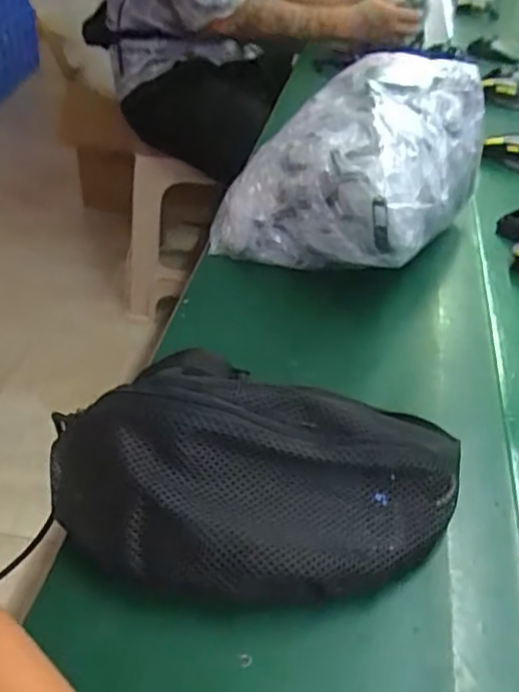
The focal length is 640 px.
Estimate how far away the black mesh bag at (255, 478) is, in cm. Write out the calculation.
Edge pixels: (52, 418), (440, 540)
Real size: about 26.2 cm
Apparent size = sqrt((440 - 52)^2 + (540 - 418)^2) = 407 px
Distance from the camera = focal length * real size / apparent size = 640 * 26.2 / 407 = 41.2 cm
